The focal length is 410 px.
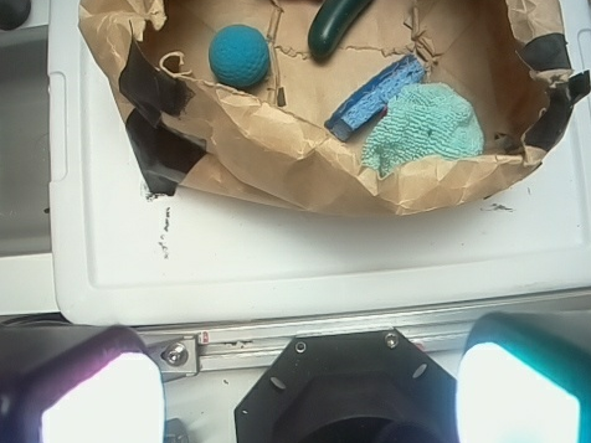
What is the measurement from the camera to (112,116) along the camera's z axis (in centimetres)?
28.8

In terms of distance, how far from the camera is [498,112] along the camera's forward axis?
269mm

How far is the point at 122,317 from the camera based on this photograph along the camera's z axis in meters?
0.284

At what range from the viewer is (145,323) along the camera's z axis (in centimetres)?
28.5

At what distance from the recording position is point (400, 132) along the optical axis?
0.766 ft

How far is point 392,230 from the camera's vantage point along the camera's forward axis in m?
0.284
